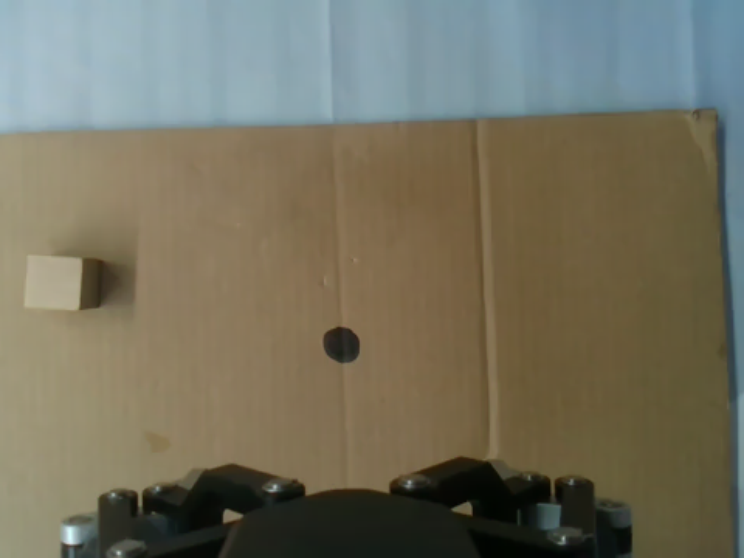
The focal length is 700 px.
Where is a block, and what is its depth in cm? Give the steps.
Pixel: (64, 278)
Edges: (63, 258), (63, 309)
Apparent size = 309 - 258 = 51 px
Actual size ≈ 2.8 cm
Distance = focal length × actual size / apparent size = 700 × 2.8 / 51 = 38.4 cm
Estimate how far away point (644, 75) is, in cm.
42.3
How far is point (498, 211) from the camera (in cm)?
41.6
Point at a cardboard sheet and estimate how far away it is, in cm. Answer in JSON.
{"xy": [501, 242], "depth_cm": 41.5}
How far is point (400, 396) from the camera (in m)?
0.413
